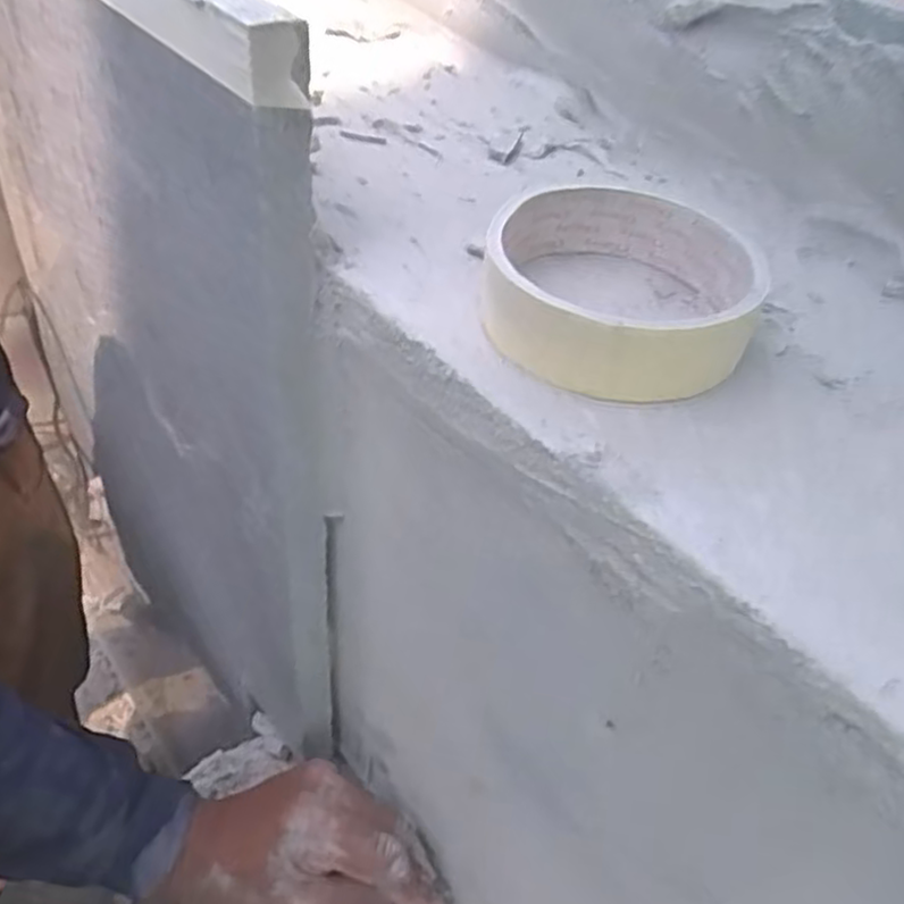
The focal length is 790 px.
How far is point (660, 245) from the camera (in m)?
0.224
